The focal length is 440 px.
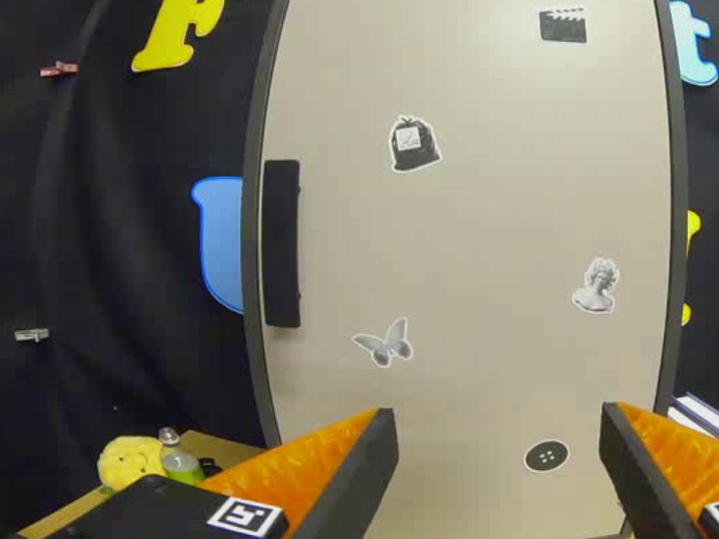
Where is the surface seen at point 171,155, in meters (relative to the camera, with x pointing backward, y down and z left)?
(-0.857, -0.253, 0.415)

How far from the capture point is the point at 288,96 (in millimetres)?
335

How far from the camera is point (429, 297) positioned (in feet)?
1.081

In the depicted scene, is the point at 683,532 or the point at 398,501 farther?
the point at 398,501

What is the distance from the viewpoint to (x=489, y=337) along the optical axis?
0.325m

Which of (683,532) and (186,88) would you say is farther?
(186,88)

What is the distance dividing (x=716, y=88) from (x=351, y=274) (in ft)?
2.856

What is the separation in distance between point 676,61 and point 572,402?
1.130 ft

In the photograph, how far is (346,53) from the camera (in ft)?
1.052

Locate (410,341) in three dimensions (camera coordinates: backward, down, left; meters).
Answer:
(-0.337, 0.064, -0.037)

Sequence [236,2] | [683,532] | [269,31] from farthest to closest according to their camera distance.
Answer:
[236,2]
[269,31]
[683,532]

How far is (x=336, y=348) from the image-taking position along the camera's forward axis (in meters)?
0.349

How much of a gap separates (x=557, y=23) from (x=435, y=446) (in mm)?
419

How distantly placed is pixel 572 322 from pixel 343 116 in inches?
10.10

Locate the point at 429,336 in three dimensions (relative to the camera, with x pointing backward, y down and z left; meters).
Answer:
(-0.334, 0.059, -0.052)

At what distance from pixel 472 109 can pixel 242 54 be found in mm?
706

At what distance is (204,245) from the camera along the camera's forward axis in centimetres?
85.3

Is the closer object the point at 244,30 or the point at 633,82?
the point at 633,82

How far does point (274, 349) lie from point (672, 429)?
0.995 feet

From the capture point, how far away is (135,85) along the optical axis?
0.865 metres

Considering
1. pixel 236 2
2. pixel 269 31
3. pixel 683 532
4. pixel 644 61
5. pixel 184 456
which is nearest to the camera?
pixel 683 532

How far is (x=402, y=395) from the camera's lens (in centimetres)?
34.5

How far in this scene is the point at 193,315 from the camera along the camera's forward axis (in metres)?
0.883
